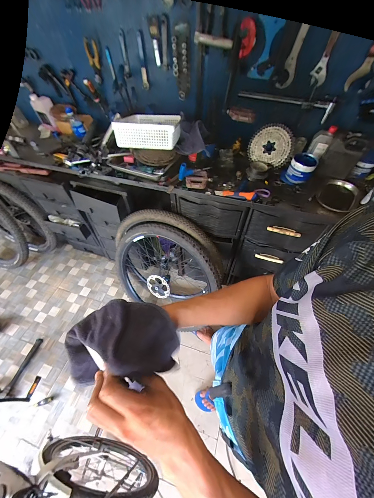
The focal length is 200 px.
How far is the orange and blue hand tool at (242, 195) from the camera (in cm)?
85.9
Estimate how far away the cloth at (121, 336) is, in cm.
30.2
